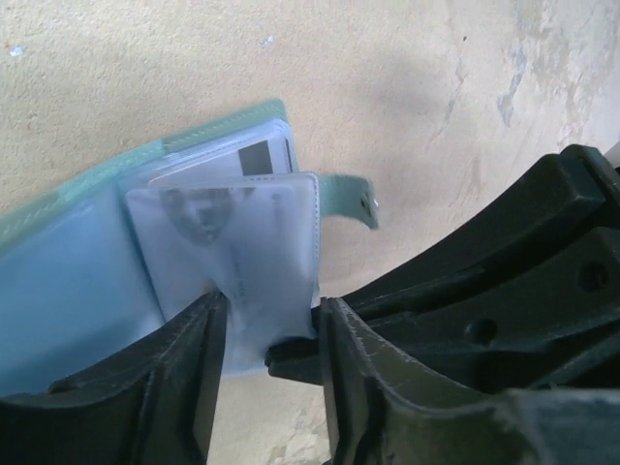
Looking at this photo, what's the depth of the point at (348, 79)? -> Estimated at 0.209 m.
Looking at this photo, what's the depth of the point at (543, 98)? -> Estimated at 0.378 m.
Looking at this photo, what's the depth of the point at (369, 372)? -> Estimated at 0.080 m.
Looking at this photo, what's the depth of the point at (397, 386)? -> Estimated at 0.073 m.
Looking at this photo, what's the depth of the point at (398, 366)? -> Estimated at 0.084 m.
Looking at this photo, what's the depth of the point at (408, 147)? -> Estimated at 0.256 m.
